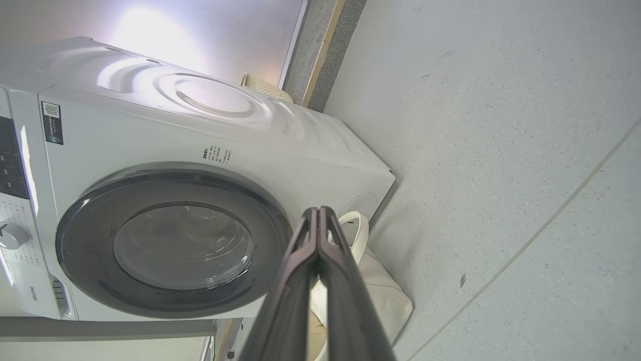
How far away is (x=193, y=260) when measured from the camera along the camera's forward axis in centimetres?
65.0

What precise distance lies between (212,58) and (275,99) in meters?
0.59

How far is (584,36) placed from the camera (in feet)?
1.21

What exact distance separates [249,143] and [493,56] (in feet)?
1.78

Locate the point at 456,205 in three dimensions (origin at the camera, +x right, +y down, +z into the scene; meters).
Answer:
(0.296, 0.053, 0.518)

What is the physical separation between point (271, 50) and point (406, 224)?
1.10m

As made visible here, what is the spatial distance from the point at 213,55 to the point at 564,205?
1.36 meters

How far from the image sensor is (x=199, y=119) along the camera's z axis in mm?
474

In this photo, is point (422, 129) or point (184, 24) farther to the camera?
point (184, 24)

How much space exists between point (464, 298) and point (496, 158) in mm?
274

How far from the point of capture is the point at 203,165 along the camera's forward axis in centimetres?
47.2

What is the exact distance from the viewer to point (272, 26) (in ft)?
3.96

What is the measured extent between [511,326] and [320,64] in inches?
42.28

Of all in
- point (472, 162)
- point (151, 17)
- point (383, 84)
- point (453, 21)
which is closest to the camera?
point (472, 162)

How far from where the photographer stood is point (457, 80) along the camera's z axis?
1.901ft

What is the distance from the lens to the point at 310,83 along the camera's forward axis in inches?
44.05

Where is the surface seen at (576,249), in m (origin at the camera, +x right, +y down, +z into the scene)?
(0.370, 0.099, 0.333)

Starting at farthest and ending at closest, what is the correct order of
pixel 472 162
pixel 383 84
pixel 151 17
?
pixel 151 17, pixel 383 84, pixel 472 162

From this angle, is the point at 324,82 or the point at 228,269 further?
the point at 324,82

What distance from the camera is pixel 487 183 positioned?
1.543ft

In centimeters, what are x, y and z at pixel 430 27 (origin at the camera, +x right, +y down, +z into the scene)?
(32.8, -44.0, 69.7)

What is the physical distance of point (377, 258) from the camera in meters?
0.66
